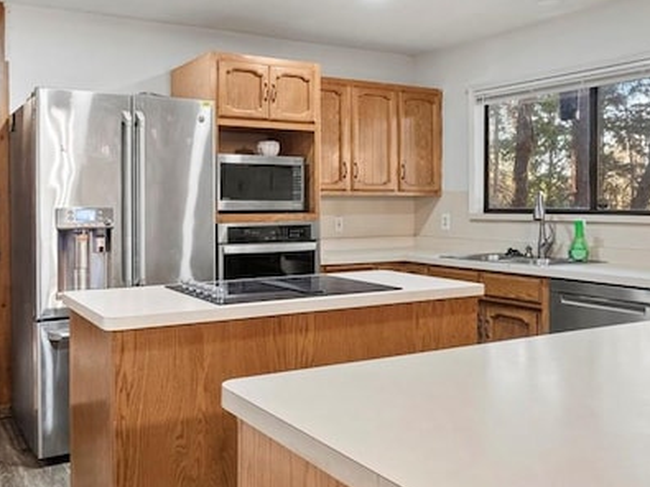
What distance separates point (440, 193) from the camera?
16.7ft

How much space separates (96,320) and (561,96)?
3.39m

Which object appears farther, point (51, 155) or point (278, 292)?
point (51, 155)

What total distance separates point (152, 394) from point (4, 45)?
2.51m

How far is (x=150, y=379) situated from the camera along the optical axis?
208 centimetres

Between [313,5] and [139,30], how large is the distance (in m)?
1.09

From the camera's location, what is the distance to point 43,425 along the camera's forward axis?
124 inches

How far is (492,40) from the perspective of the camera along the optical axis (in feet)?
15.2

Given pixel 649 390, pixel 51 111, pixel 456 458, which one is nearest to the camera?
pixel 456 458

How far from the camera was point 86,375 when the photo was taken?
2269mm

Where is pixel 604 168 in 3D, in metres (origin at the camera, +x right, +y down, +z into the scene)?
(1.65, -0.45, 4.12)

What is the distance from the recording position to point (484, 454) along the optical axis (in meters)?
0.89

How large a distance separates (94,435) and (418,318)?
122cm

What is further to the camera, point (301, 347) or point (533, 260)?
point (533, 260)

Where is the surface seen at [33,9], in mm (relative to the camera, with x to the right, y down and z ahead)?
(-1655, -1332, 3676)

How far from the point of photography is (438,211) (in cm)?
513

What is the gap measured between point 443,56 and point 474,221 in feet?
4.09

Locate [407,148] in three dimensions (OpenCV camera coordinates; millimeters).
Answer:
(587, -685, 4906)

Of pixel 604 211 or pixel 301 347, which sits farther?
pixel 604 211

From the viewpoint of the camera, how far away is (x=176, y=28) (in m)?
4.15

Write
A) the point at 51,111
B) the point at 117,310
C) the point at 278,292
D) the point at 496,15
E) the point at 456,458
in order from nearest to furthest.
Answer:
the point at 456,458 < the point at 117,310 < the point at 278,292 < the point at 51,111 < the point at 496,15

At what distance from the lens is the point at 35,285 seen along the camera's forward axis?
315cm

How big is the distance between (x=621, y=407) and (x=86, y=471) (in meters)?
1.87
